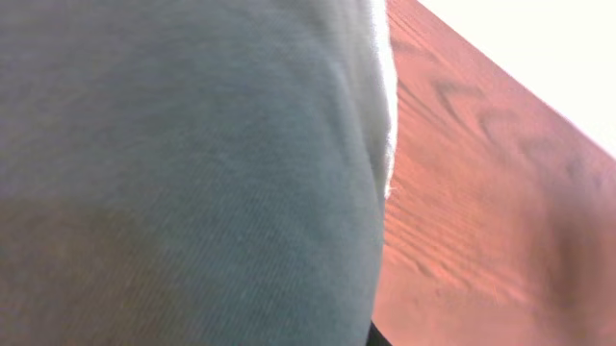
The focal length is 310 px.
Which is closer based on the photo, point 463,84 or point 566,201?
point 463,84

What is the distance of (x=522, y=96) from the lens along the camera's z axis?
524 millimetres

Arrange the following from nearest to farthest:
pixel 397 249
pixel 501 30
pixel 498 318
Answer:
pixel 397 249
pixel 501 30
pixel 498 318

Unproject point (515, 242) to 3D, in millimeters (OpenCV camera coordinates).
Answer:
(331, 112, 500)

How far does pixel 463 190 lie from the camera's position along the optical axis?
453 mm

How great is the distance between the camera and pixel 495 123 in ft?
1.610

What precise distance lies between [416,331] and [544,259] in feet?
0.979

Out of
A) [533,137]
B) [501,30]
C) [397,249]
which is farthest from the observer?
[533,137]

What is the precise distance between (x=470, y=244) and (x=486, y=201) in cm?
7.3

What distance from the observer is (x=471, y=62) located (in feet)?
1.554

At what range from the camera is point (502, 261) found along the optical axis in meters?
0.486

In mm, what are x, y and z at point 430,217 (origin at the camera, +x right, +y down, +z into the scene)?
(164, 60, 425)

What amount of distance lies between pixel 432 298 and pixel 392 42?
13.64 inches

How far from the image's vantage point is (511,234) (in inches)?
19.54

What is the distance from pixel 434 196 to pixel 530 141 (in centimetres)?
24.5

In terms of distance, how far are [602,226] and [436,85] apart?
0.499 metres

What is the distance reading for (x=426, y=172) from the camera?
1.393ft

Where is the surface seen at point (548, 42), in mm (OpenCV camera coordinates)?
(330, -182, 429)

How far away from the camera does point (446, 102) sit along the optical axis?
0.447 meters

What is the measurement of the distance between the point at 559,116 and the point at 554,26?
236 millimetres

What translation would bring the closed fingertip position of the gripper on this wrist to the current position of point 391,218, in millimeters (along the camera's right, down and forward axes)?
(103, 24, 301)

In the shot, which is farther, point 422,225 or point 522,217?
point 522,217

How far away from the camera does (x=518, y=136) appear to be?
51.6 centimetres

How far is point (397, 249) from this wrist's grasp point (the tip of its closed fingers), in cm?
32.8

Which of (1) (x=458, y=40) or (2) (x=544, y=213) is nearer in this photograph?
(1) (x=458, y=40)

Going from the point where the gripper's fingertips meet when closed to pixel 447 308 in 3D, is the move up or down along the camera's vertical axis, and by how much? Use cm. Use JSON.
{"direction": "down", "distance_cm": 15.5}
